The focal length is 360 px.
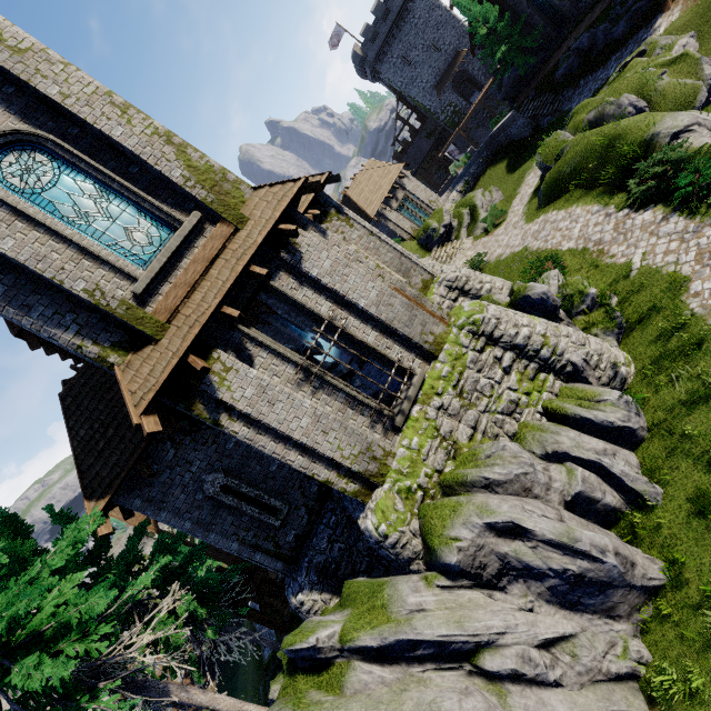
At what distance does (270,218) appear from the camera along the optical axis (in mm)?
8992

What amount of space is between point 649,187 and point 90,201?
58.8ft

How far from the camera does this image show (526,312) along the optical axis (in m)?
11.3

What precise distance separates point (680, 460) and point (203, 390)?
11.1 metres

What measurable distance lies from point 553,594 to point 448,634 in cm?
236

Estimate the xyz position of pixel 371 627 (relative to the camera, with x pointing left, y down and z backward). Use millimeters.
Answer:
(-328, 5536, -7246)

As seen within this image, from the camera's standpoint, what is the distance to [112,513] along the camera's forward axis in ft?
90.7

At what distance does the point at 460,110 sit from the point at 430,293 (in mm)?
49305

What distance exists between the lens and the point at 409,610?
7.36 m

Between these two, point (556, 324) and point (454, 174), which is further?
point (454, 174)

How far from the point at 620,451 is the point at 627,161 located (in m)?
12.5

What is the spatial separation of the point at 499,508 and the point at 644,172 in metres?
14.4

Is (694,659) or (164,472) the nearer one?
(694,659)

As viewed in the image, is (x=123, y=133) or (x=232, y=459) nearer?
(x=123, y=133)

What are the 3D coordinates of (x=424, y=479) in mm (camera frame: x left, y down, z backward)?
(-1749, 3120, -8953)

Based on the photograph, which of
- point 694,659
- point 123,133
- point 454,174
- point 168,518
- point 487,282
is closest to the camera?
point 694,659

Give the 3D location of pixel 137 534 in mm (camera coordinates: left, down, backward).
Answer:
(6572, 5402, -10703)

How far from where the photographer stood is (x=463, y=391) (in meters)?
9.83

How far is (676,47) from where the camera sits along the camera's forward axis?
18812 mm

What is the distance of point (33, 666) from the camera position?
17.5 ft

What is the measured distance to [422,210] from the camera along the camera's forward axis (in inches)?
1321

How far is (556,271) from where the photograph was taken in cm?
1346

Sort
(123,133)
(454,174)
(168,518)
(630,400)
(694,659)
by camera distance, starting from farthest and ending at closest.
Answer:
(454,174) → (168,518) → (630,400) → (123,133) → (694,659)
